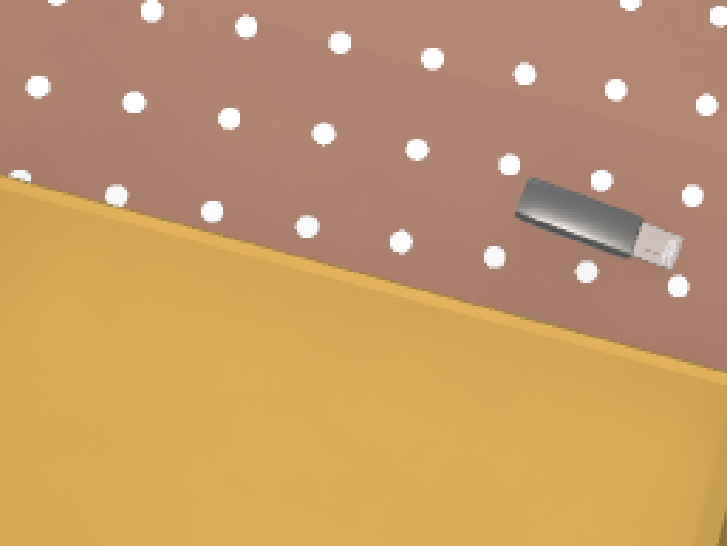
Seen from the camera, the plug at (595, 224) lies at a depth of 15.5 inches.
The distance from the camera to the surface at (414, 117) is 16.4 inches.
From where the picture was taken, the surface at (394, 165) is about 16.4 inches away.
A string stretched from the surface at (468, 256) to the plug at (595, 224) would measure 1.8 inches.
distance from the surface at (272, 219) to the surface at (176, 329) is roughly 1.9 inches
